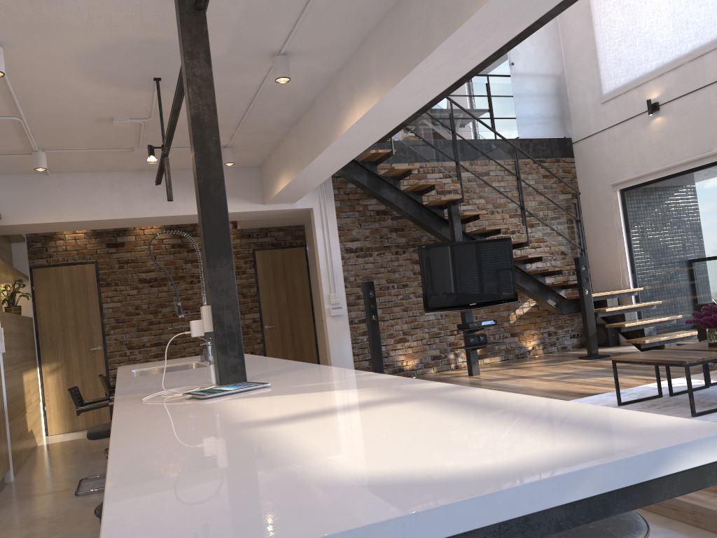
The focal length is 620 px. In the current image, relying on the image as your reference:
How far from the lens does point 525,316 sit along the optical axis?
8284mm

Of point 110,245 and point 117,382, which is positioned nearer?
point 117,382

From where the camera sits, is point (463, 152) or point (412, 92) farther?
point (463, 152)

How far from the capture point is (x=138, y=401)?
2.08 meters

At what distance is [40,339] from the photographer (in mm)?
7764

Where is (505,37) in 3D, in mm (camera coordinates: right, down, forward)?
(762, -1246, 3210)

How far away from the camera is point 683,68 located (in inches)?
277

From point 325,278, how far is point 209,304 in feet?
16.5

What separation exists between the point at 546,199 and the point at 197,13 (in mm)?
5789

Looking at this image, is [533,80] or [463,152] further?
[533,80]

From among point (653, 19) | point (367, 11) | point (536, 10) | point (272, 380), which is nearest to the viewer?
point (272, 380)

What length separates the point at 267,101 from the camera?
5.03 m

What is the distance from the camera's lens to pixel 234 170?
23.2ft

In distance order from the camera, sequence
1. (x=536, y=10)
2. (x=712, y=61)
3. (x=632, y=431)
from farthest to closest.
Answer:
(x=712, y=61)
(x=536, y=10)
(x=632, y=431)

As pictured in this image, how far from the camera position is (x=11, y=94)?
4279 millimetres

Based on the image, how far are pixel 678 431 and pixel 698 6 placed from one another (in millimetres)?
7475

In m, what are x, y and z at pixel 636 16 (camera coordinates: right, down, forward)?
(3.39, -3.19, 7.56)

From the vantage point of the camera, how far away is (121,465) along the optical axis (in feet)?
3.55

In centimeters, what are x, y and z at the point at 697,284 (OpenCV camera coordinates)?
(394, 7, 722)

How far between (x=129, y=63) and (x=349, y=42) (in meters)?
1.43

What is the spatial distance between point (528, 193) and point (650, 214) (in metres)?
1.72

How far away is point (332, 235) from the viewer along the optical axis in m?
7.41

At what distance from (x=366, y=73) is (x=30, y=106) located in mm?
2486
